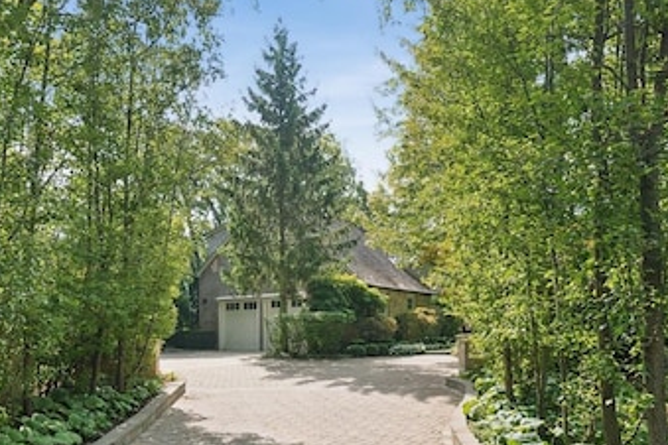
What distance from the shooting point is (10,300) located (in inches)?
163

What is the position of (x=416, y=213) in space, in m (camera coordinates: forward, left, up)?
(12.75, -1.70, 0.15)

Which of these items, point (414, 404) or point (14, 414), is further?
point (414, 404)

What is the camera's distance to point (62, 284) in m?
6.14

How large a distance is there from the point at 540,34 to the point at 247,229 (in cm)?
1647

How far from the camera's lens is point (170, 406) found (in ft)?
29.1

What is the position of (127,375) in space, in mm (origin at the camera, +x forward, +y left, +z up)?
(8330, 3009, -2217)

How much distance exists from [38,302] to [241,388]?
23.1ft

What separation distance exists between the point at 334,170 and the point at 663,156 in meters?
19.0

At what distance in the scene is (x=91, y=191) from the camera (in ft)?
22.6

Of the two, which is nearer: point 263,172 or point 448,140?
point 448,140

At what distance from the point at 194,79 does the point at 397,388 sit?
6.48 m

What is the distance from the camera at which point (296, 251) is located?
1968 centimetres

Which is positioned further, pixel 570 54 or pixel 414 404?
pixel 414 404

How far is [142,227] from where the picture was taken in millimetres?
7433

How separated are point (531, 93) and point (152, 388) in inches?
273

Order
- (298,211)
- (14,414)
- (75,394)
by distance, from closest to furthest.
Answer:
(14,414), (75,394), (298,211)

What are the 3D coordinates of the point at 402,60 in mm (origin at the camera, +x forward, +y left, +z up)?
(14423, -1552, 3736)

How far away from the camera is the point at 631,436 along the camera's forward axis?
4460 millimetres

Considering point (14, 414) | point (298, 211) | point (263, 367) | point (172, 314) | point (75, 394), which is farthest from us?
point (298, 211)

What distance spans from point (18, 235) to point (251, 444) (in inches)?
136

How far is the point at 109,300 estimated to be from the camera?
22.0 ft

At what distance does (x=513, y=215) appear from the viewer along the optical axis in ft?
15.7
